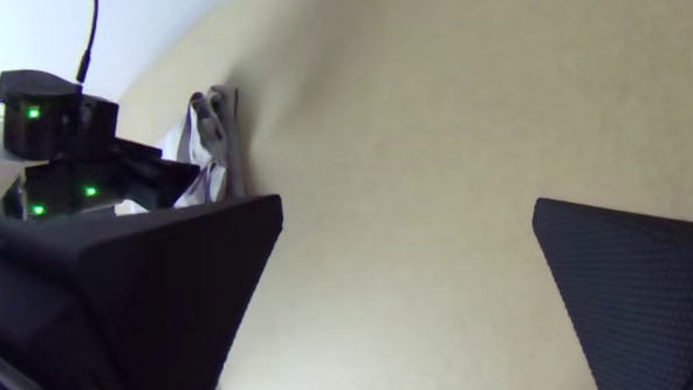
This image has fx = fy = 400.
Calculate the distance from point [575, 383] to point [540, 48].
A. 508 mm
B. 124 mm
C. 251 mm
C.

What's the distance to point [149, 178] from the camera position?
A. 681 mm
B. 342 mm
B.

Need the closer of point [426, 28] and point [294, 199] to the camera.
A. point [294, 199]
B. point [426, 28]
B.

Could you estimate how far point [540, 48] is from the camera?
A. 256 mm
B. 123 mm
A.

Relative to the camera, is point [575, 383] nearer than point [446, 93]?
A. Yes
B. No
A.

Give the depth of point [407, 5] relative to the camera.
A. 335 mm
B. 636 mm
A.

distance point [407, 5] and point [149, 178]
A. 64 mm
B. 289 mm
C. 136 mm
B.

